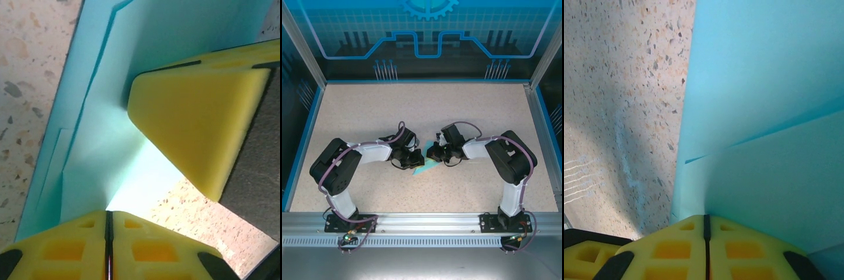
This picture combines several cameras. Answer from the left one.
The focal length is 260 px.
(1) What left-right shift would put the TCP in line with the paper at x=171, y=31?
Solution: 2.1 cm right
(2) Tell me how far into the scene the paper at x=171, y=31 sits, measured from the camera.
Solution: 8.9 cm
